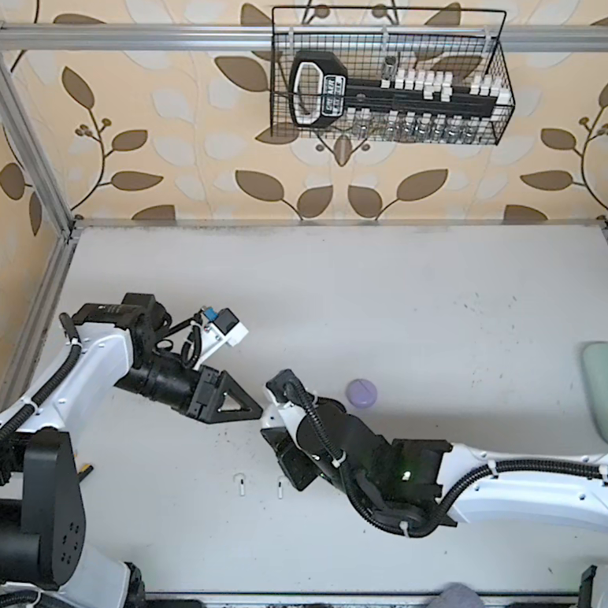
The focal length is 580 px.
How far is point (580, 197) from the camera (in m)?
1.206
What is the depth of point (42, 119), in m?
1.077
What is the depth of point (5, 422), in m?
0.478
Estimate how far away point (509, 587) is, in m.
0.791
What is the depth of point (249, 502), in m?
0.876
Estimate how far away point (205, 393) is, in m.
0.711
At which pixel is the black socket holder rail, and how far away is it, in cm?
(321, 90), 84.5 cm
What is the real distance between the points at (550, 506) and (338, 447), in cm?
19.6
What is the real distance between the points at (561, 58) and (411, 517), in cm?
80.3
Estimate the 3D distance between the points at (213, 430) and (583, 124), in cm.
86.2
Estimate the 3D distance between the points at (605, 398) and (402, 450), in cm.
49.4
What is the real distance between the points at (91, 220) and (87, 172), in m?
0.137
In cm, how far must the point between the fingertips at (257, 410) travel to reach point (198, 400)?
10.5
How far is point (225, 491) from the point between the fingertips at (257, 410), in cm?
18.4
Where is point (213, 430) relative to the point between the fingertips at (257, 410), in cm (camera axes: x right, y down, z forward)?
-8.5, 6.8, 16.4
